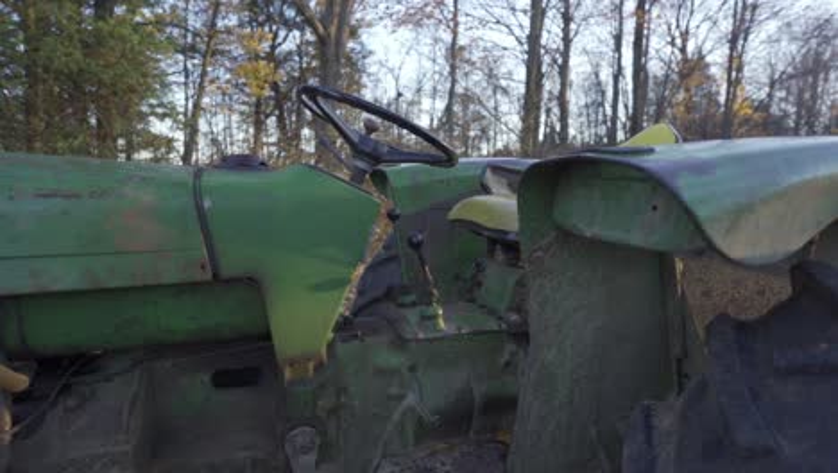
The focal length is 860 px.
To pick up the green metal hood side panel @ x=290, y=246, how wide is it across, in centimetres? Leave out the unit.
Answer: 46.1
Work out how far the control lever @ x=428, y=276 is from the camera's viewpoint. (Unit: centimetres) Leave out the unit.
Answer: 241.9
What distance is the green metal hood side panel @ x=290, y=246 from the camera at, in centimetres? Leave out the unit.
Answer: 201.8
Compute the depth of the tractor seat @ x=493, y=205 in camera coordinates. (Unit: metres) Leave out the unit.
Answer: 2.598
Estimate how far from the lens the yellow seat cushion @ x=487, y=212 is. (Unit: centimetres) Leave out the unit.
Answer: 259.4
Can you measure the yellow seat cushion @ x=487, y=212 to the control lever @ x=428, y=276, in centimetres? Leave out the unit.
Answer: 31.4
